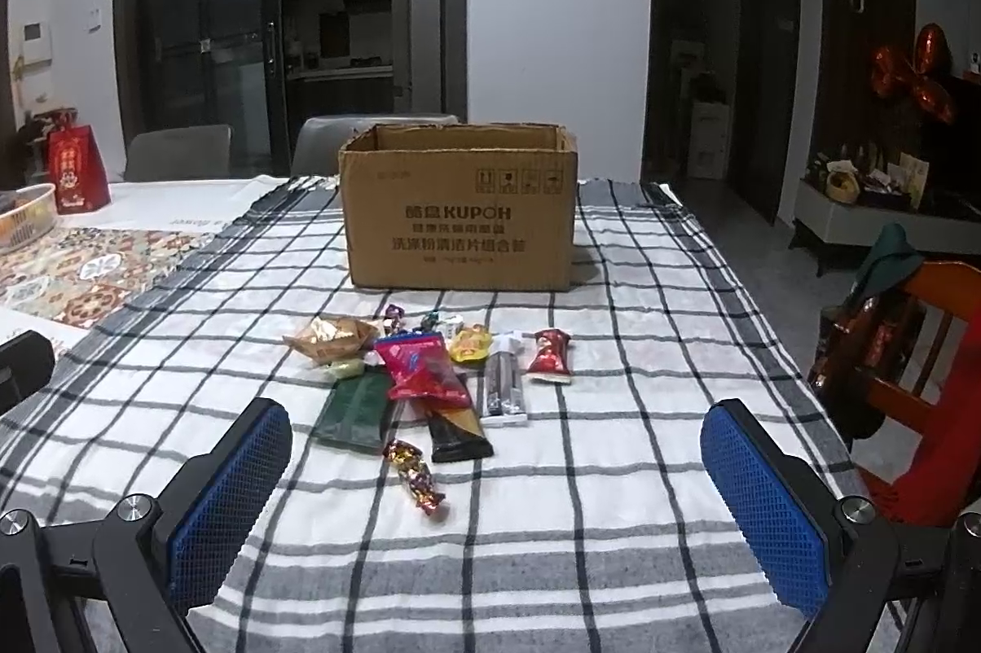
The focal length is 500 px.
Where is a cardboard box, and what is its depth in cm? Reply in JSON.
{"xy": [459, 208], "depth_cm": 48.3}
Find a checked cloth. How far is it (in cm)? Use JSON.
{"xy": [586, 597], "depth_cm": 21.5}
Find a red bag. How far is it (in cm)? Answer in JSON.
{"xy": [79, 178], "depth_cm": 78.2}
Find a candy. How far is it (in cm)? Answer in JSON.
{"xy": [405, 457], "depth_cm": 30.0}
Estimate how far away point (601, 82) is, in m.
1.549
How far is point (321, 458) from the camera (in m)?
0.306
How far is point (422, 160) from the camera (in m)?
0.463
